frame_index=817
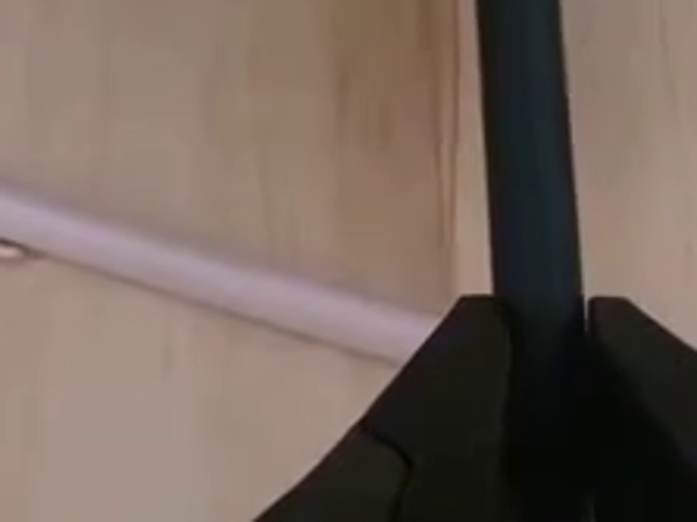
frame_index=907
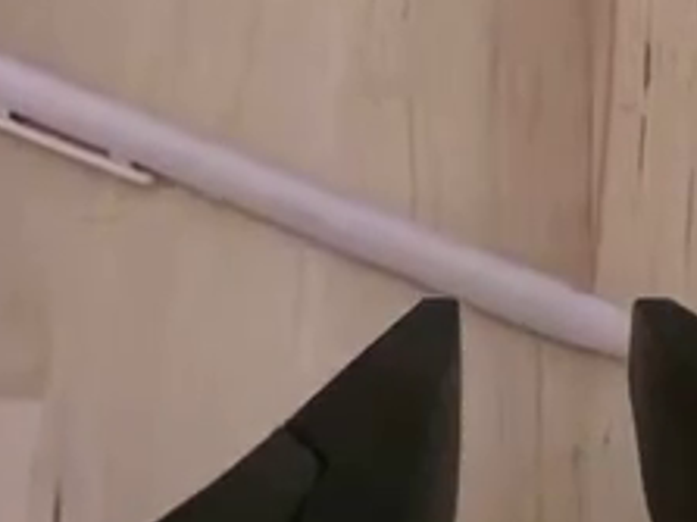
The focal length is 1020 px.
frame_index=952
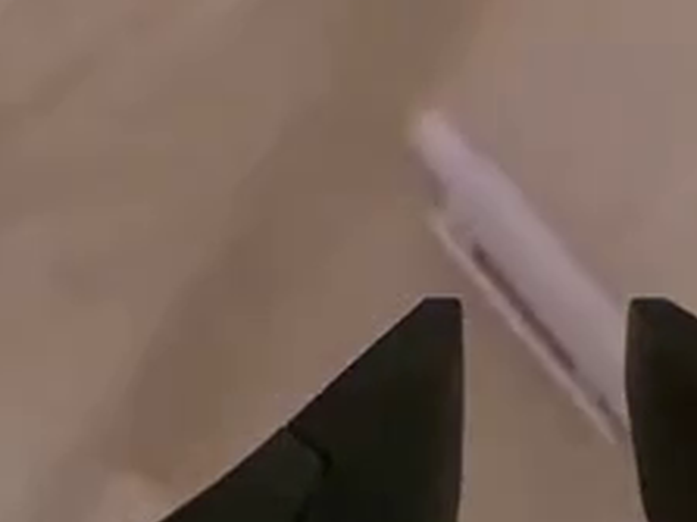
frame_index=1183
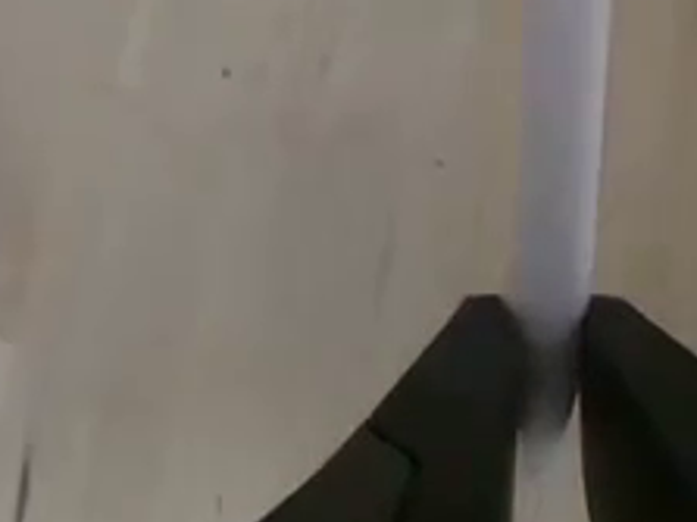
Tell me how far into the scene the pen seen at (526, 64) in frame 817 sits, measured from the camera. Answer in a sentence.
Along the camera's viewing axis, the pen seen at (526, 64) in frame 817 is 11.0 centimetres out.
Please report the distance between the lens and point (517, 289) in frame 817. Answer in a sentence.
Looking through the camera, point (517, 289) in frame 817 is about 10.6 centimetres away.
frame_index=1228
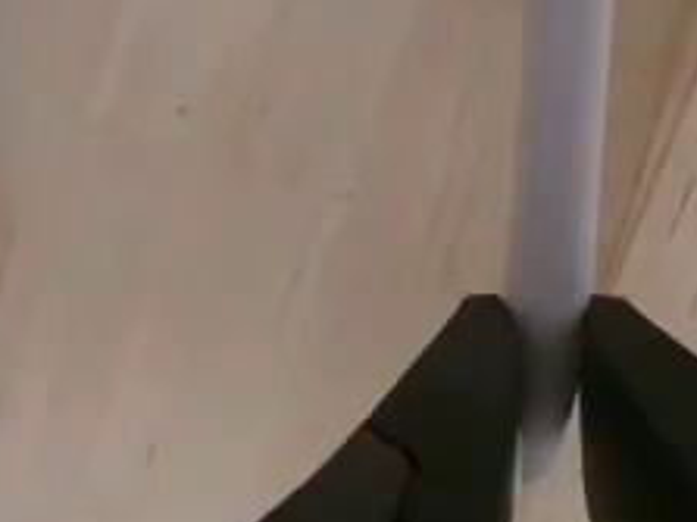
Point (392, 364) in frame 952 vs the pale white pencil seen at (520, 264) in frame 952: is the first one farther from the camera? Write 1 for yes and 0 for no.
0
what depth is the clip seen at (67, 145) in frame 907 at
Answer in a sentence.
The clip seen at (67, 145) in frame 907 has a depth from the camera of 19.4 centimetres.
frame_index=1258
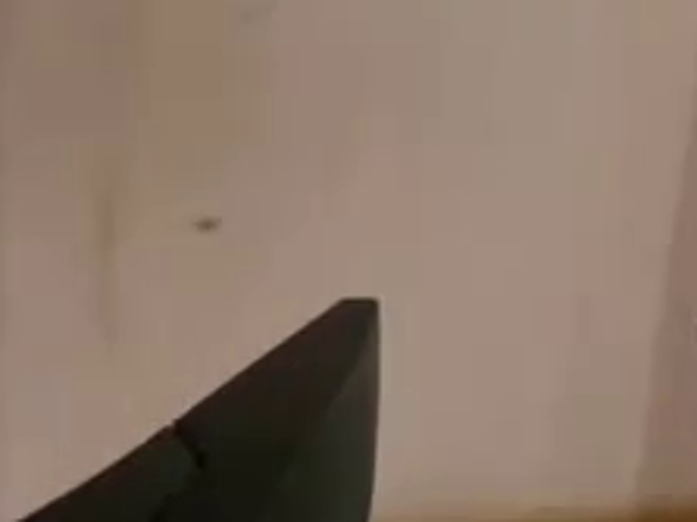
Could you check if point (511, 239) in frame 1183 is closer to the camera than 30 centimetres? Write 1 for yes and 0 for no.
1
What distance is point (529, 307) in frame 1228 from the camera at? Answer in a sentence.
Point (529, 307) in frame 1228 lies at roughly 10.4 centimetres from the camera.
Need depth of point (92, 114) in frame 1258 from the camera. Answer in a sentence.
Point (92, 114) in frame 1258 is at a depth of 14.7 centimetres.
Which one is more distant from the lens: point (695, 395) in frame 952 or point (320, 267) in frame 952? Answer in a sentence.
Measured from the camera, the farther of point (695, 395) in frame 952 and point (320, 267) in frame 952 is point (320, 267) in frame 952.
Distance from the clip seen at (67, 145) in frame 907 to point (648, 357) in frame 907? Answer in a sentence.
The Euclidean distance from point (648, 357) in frame 907 to the clip seen at (67, 145) in frame 907 measures 13.0 centimetres.
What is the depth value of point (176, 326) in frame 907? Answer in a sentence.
The photo places point (176, 326) in frame 907 at a depth of 18.2 centimetres.
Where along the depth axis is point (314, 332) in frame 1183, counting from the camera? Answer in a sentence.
From where the picture was taken, point (314, 332) in frame 1183 is about 13.0 centimetres away.
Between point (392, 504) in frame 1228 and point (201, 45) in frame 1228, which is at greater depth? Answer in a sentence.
In terms of distance to the camera, between point (392, 504) in frame 1228 and point (201, 45) in frame 1228 the larger belongs to point (201, 45) in frame 1228.
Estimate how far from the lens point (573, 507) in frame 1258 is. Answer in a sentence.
The depth at point (573, 507) in frame 1258 is 19.1 centimetres.
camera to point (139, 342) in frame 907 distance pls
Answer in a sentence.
Measured from the camera, point (139, 342) in frame 907 is 18.3 centimetres away.
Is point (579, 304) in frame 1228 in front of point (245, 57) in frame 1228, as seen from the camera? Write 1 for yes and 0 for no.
1
